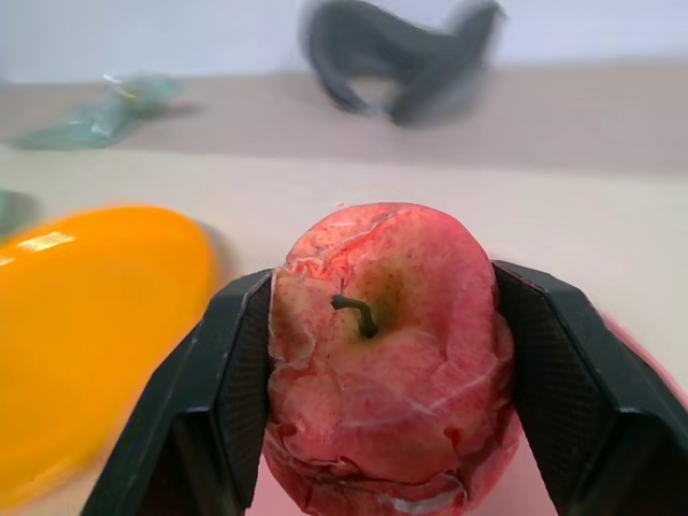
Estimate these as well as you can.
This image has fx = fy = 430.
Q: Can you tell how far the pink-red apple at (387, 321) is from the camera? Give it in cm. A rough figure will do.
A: 9 cm
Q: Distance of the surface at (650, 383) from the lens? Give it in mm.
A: 58 mm
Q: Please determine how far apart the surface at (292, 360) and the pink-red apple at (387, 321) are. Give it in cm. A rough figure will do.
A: 2 cm
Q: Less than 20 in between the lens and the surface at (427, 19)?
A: Yep
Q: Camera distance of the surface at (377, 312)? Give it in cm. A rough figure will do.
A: 9 cm
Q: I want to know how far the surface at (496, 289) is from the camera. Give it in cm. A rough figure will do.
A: 9 cm
